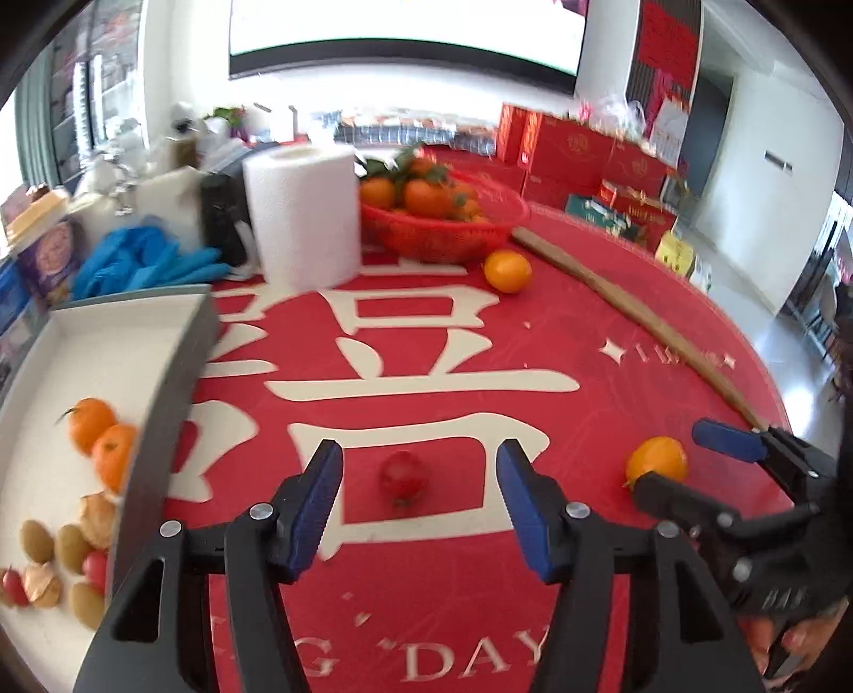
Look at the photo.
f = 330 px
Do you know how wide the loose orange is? Around 37 mm across.
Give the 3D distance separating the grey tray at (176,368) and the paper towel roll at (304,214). 122 mm
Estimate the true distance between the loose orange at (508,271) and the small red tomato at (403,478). Straight line: 171 mm.
